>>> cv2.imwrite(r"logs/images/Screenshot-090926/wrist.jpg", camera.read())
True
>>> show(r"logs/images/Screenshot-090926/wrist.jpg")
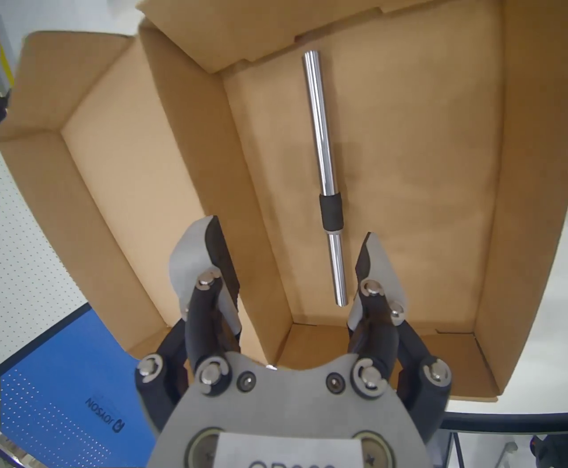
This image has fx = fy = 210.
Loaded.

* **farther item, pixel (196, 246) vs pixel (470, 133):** pixel (470, 133)
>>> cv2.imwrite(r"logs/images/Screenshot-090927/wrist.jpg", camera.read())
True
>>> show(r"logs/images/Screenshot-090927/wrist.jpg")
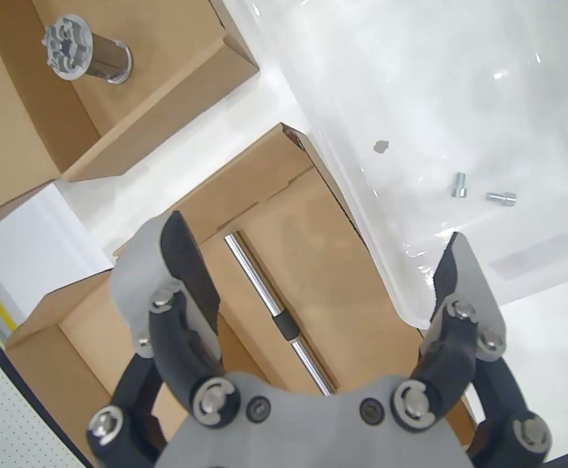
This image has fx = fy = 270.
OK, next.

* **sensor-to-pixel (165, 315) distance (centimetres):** 8.3
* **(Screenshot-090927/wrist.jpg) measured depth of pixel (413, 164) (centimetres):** 23.5
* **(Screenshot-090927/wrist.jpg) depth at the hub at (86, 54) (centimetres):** 23.4
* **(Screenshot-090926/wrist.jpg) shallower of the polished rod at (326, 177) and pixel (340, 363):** pixel (340, 363)
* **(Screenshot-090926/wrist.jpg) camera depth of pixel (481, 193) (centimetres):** 15.1
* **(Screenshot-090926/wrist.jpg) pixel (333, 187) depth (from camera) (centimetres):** 17.2
